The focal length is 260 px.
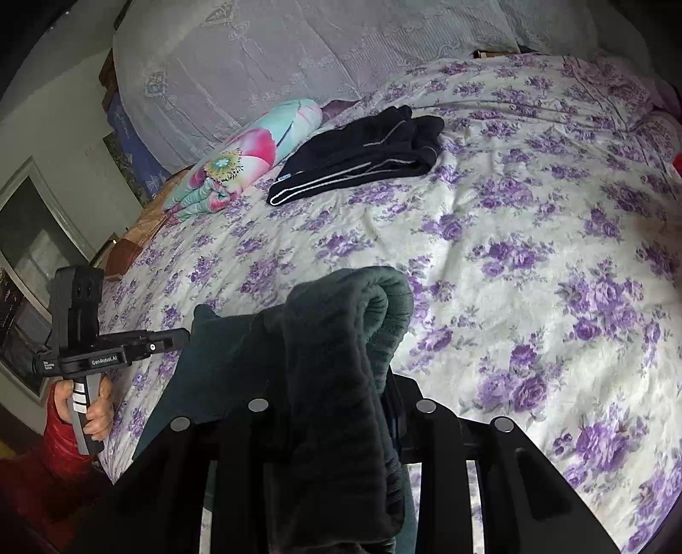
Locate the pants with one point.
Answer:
[230, 367]

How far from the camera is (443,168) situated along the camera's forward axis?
28.7 cm

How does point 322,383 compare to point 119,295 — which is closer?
point 322,383

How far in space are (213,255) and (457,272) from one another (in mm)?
374

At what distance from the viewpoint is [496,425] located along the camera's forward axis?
0.214 ft

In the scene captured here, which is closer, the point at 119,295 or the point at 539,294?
the point at 539,294

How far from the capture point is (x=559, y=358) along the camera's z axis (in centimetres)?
11.0

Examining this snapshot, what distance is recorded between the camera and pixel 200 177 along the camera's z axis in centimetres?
49.2

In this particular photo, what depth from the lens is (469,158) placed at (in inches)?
11.23

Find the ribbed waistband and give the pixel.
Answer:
(375, 315)

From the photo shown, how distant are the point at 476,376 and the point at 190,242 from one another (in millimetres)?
527

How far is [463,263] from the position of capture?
18.6 cm

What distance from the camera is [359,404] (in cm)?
7.0

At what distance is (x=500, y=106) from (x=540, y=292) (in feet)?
1.326

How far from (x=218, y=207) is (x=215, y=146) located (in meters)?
0.618

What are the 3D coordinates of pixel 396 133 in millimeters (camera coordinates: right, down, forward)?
(78, -228, 328)

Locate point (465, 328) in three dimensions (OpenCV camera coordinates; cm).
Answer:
(7.8, 2.5, 15.3)

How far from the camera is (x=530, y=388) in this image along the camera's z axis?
0.110 metres

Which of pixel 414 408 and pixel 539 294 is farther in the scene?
pixel 539 294
